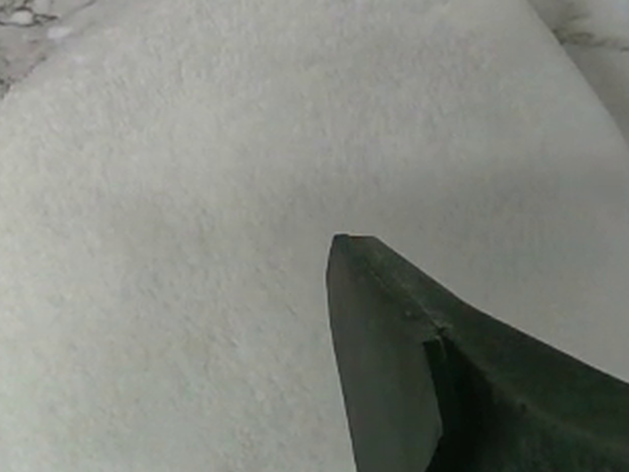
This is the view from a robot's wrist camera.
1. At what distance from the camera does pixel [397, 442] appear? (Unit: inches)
4.4 inches.
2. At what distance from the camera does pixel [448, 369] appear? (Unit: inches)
3.7 inches.
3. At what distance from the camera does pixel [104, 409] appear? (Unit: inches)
9.6 inches.
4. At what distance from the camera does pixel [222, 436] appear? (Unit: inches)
9.2 inches.
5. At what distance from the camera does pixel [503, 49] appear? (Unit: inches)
7.7 inches.
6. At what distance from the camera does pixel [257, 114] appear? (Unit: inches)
8.5 inches.
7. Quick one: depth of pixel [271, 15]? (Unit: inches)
The depth is 8.2 inches.
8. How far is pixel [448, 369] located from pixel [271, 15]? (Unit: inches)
roughly 5.2 inches
